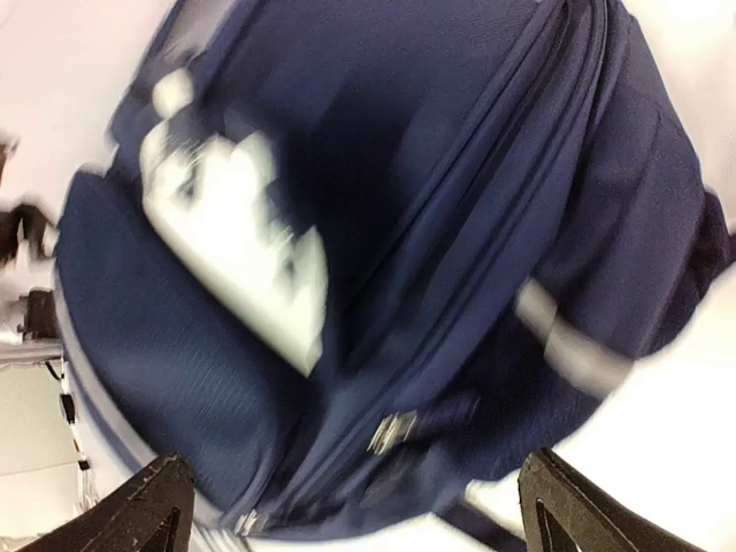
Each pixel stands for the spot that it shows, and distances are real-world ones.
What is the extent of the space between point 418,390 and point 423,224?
67mm

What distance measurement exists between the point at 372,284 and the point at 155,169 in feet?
0.34

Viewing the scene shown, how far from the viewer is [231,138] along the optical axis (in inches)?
5.03

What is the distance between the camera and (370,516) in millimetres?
183

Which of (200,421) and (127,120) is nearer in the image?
(200,421)

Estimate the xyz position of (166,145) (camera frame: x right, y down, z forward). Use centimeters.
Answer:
(-7.7, -5.2, 13.9)

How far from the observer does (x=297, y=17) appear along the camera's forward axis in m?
0.13

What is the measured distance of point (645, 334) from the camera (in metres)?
0.12

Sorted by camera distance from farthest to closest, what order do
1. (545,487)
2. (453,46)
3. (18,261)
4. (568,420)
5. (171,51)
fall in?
(18,261) > (171,51) > (568,420) > (453,46) > (545,487)

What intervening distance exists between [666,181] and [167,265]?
0.667 ft

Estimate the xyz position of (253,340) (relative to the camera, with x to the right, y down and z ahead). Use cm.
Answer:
(-4.0, 2.4, 14.3)

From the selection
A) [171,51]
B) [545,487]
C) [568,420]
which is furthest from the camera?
[171,51]

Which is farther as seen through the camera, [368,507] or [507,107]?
[368,507]

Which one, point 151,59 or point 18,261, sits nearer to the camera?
point 151,59

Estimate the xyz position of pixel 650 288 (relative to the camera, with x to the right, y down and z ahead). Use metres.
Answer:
(0.105, 0.004, 0.117)

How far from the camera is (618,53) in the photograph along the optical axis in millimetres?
105

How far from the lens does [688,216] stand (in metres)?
0.11

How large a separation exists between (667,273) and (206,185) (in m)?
0.17

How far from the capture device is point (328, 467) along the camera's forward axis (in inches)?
6.34

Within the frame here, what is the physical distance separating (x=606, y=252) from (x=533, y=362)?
5.0 centimetres

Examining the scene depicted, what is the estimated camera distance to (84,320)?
206 mm

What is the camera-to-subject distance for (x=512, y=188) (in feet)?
0.39

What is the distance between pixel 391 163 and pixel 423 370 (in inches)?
3.02
